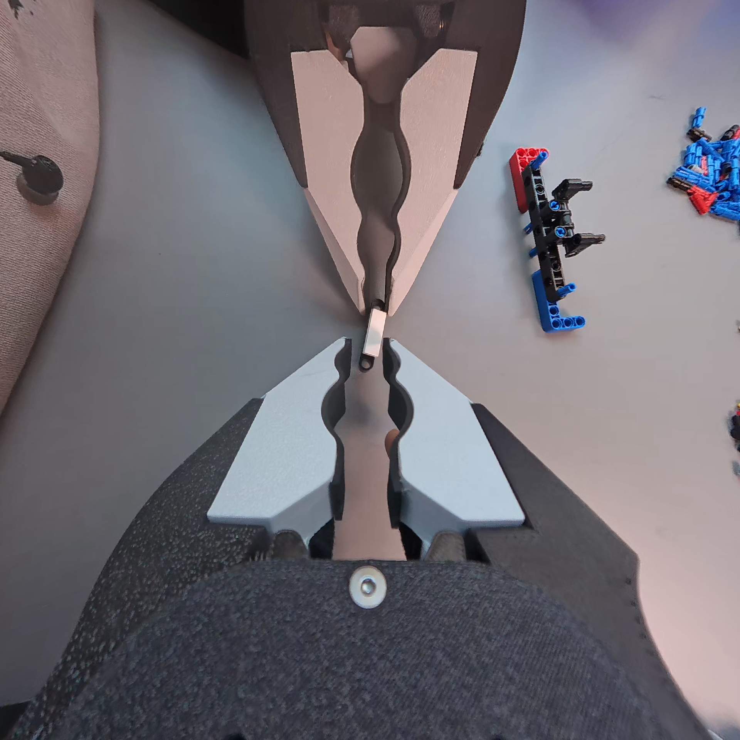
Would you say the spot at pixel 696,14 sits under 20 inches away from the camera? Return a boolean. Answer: true
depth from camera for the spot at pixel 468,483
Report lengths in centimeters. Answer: 7.1 centimeters
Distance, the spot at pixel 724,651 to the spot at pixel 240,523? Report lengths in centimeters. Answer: 28.6 centimeters
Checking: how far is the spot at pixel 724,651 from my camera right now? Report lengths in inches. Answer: 7.0 inches
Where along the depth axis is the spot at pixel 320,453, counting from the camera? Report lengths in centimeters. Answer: 7.8 centimeters
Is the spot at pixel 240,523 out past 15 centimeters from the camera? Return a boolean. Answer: false
